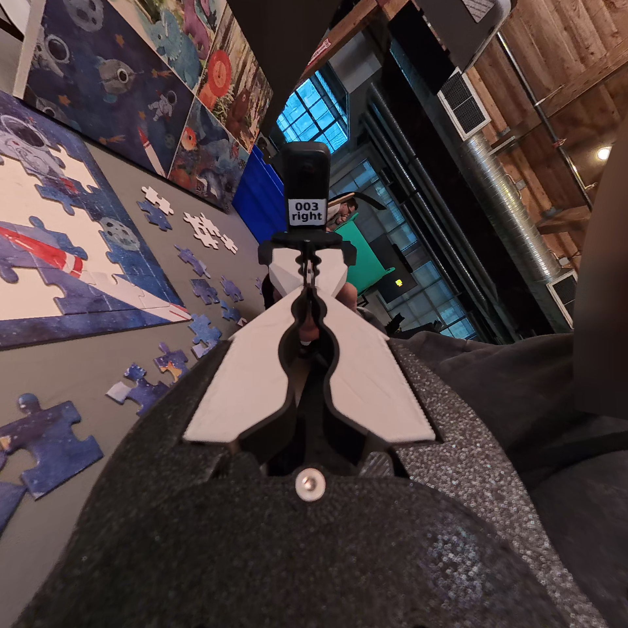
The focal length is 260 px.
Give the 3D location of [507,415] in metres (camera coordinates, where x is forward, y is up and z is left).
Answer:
(0.280, -0.107, -0.205)

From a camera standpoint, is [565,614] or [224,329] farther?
[224,329]

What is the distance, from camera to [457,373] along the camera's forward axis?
1.180 feet

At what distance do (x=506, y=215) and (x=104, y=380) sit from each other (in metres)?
4.161

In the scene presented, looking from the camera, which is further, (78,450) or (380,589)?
(78,450)

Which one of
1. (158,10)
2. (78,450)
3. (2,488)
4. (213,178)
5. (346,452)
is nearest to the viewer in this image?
(346,452)

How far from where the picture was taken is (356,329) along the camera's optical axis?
0.100 meters

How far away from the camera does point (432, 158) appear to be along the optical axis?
14.684ft

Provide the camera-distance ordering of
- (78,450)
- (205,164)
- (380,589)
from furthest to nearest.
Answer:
(205,164)
(78,450)
(380,589)

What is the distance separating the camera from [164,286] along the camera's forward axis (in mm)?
234

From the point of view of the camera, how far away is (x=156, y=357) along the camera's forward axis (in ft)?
0.614

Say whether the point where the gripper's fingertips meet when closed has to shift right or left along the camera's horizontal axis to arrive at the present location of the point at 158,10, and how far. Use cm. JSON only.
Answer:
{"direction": "left", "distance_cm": 15.3}

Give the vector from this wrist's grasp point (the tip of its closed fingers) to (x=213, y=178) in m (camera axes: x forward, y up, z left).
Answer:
(0.274, 0.206, 0.164)

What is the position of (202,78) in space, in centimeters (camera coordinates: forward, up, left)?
(33.3, 29.7, 14.1)

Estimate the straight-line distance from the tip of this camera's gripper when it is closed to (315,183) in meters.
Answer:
0.153

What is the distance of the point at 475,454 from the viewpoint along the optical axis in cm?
6.1

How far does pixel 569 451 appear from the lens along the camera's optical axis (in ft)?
0.753

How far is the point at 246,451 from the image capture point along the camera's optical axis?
0.064m

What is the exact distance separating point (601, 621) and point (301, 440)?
0.772 feet

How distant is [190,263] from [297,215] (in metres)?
0.131

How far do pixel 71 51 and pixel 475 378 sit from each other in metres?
0.524

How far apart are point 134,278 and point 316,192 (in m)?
0.180

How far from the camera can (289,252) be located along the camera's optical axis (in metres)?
0.229

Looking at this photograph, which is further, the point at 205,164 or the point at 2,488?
the point at 205,164

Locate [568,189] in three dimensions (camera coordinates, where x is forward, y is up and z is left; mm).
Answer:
(3173, 1495, -3063)

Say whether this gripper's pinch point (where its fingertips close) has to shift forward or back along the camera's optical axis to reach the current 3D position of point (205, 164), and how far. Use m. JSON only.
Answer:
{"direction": "forward", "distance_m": 0.248}

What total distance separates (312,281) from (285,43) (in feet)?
1.680
